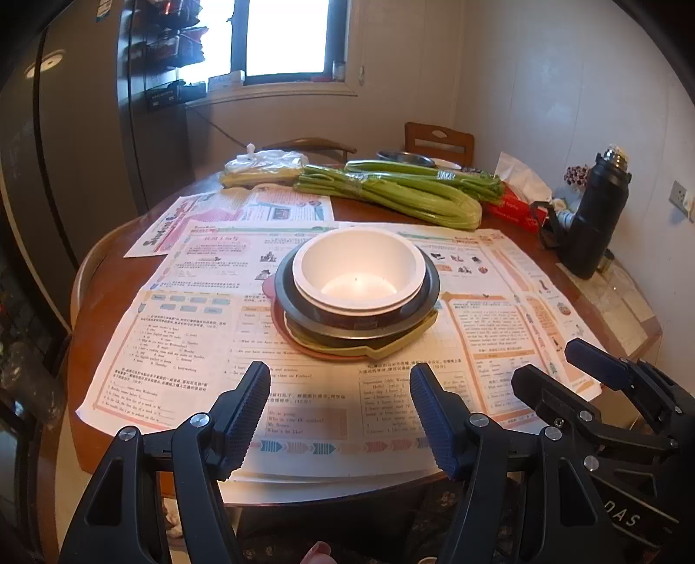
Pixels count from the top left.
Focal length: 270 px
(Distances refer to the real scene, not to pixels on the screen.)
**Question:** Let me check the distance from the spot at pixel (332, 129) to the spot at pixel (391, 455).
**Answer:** Roughly 148.8 cm.

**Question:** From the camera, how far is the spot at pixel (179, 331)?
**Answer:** Roughly 25.2 cm.

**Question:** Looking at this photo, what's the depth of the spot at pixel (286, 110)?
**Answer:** Roughly 113.1 cm.

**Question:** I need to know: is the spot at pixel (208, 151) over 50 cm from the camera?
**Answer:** Yes.

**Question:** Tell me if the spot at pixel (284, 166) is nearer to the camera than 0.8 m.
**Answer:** Yes.

